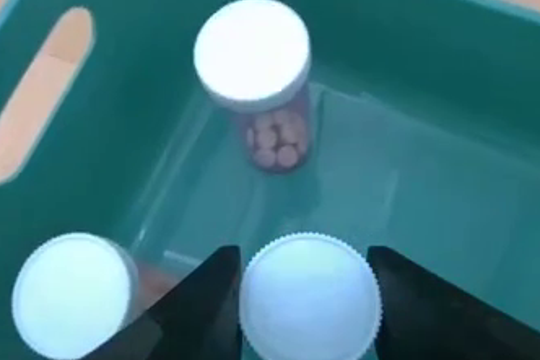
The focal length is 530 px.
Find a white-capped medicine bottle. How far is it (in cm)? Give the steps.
Location: (308, 302)
Opposite edges: (255, 254), (363, 356)
Size in pixels = sqrt((363 - 255)^2 + (356 - 254)^2) = 149 px
Real size ≈ 2.6 cm
Distance = focal length * real size / size in pixels = 530 * 2.6 / 149 = 9.2 cm
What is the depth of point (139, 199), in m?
0.174
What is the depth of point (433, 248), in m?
0.163
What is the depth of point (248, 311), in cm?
9.3
